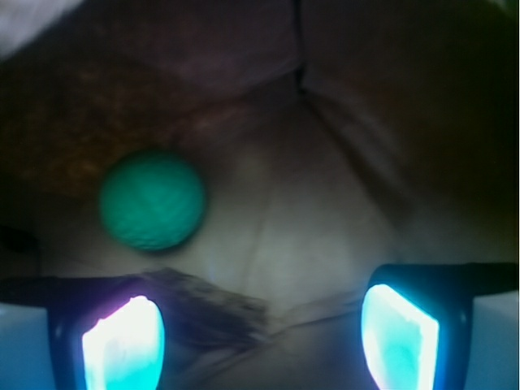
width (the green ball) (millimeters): 39
